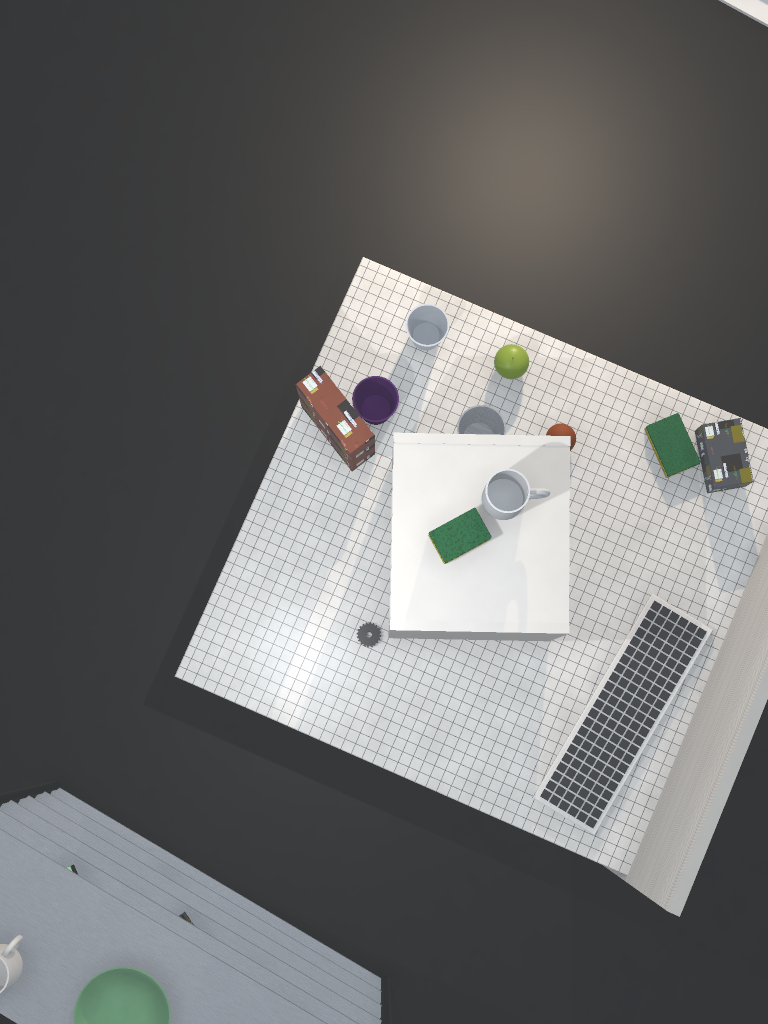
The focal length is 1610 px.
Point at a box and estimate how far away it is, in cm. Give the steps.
Position in the image: (724, 455)
Edges: (717, 422), (730, 488)
Size in pixels = √((730 − 717)² + (488 − 422)²) = 67 px
True size ≈ 12.3 cm
Depth = focal length × true size / size in pixels = 1610 × 12.3 / 67 = 295.6 cm
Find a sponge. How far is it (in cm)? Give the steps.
Position in the image: (672, 445)
Edges: (661, 420), (683, 470)
Size in pixels = √((683 − 661)² + (470 − 420)²) = 55 px
True size ≈ 10.2 cm
Depth = focal length × true size / size in pixels = 1610 × 10.2 / 55 = 298.6 cm
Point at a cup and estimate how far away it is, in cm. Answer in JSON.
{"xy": [375, 399], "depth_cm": 300.8}
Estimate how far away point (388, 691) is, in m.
2.95
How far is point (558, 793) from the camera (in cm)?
290.9
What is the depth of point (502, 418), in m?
2.91
